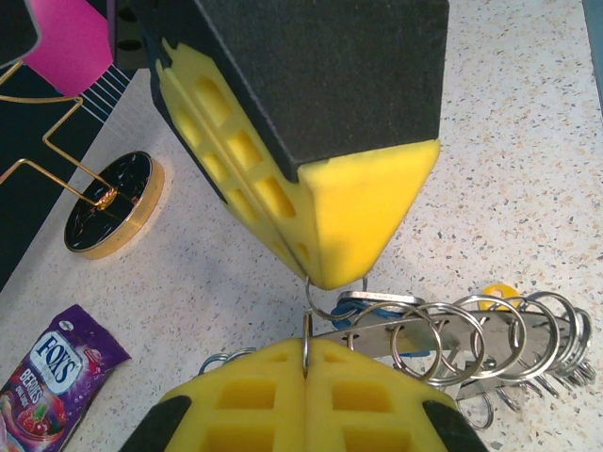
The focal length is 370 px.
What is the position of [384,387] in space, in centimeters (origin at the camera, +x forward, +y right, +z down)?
(6.9, 1.6, 3.1)

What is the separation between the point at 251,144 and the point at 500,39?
328 millimetres

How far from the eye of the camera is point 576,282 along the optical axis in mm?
197

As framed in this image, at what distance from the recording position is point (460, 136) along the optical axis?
11.06 inches

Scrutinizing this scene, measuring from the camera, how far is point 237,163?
80 millimetres

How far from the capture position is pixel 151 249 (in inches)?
15.86

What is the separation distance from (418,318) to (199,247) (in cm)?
28.2

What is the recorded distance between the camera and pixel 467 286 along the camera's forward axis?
224 mm

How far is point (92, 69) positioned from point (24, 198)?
348mm

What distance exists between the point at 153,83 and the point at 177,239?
12.30 inches

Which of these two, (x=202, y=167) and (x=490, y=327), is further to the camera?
(x=490, y=327)

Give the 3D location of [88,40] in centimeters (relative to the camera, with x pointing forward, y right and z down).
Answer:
(32.2, -18.9, -16.5)

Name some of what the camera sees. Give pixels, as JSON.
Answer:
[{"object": "band", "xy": [367, 340]}]

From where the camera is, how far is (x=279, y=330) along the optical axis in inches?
10.73

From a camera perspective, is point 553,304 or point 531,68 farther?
point 531,68

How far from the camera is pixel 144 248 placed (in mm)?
410

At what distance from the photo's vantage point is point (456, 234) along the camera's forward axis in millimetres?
244

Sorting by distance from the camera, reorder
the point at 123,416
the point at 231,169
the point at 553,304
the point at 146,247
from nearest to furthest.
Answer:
1. the point at 231,169
2. the point at 553,304
3. the point at 123,416
4. the point at 146,247
